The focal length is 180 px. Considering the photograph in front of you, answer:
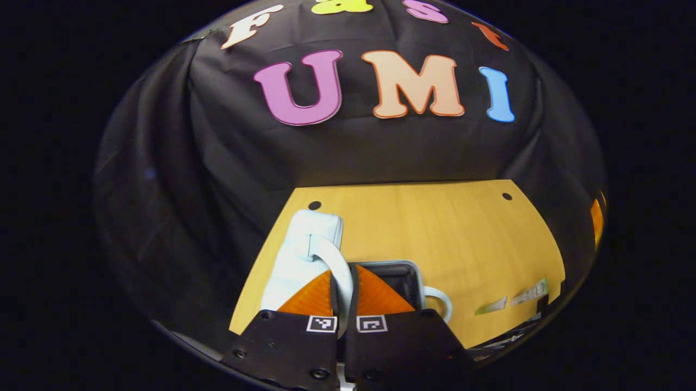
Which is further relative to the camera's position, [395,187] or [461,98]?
[395,187]

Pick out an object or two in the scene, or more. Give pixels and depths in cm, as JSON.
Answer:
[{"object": "curved lid handle", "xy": [334, 260], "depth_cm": 13.4}]

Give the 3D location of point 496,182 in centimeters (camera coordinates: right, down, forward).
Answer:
(69.9, -8.4, 59.7)

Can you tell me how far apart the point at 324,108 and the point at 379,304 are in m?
0.58

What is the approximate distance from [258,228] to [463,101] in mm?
1205

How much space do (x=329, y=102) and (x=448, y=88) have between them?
40.7 cm

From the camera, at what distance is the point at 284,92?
1.491 ft

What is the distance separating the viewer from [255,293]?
33.8 centimetres

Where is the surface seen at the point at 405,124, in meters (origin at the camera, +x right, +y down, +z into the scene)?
(0.199, -0.288, 0.526)

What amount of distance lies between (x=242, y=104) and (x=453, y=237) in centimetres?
89.3

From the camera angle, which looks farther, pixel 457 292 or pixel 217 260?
pixel 217 260

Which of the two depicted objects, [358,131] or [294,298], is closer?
[294,298]

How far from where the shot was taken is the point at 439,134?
0.53 m

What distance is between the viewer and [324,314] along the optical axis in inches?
2.98

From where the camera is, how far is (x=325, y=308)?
8.2 cm

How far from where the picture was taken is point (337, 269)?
0.13 m

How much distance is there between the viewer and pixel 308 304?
0.09 meters

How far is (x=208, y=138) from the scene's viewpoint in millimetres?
578
